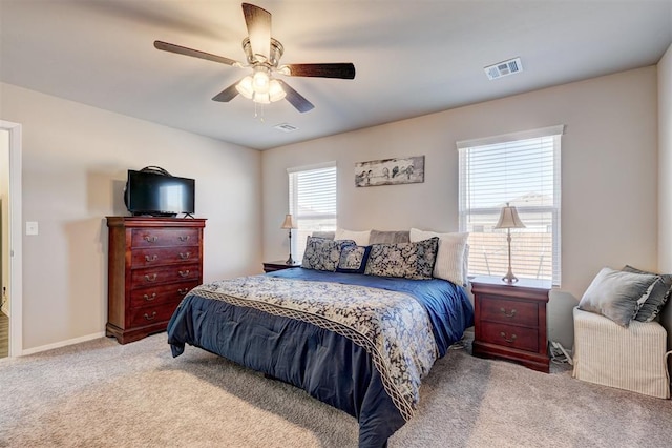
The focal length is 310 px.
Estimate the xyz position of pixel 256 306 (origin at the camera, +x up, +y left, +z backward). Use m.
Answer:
(-0.59, 0.57, -2.21)

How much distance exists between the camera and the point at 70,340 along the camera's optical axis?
10.4ft

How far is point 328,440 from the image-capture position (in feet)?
5.59

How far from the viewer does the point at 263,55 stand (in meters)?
1.92

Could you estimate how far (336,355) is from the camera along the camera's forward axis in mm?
1758

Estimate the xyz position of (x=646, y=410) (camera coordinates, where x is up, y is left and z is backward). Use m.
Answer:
(-1.16, -1.94, -1.93)

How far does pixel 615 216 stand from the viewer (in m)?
2.68

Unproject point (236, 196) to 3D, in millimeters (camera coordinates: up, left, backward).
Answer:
(439, 1564, -4879)

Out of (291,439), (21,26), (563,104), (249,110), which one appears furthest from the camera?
(249,110)

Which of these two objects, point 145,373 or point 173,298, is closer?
point 145,373

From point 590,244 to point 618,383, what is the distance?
1.15 m

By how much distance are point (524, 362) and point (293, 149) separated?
3.97m

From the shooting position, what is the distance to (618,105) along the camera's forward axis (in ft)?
8.74

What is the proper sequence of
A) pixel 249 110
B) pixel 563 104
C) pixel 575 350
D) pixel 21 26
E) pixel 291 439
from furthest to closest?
1. pixel 249 110
2. pixel 563 104
3. pixel 575 350
4. pixel 21 26
5. pixel 291 439

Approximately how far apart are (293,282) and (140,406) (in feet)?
4.31

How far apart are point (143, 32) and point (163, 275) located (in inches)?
94.6

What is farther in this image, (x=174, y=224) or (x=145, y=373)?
(x=174, y=224)

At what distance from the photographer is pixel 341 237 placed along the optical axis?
395 cm

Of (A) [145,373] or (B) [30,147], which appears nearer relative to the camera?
(A) [145,373]

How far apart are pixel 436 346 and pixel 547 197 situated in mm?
1914

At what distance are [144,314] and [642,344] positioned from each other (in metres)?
4.32

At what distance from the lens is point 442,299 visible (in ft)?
8.26

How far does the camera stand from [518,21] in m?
2.00
